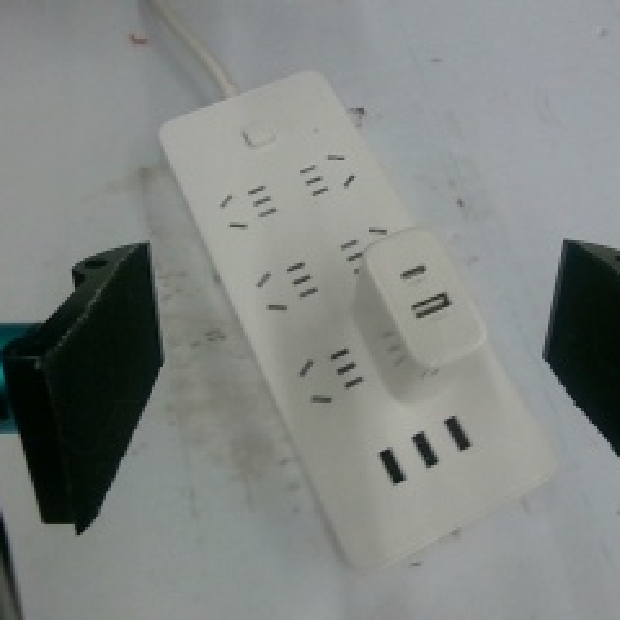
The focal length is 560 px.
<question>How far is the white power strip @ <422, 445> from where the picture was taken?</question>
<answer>About 20.9 cm.</answer>
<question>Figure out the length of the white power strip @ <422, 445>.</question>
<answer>About 21.2 cm.</answer>
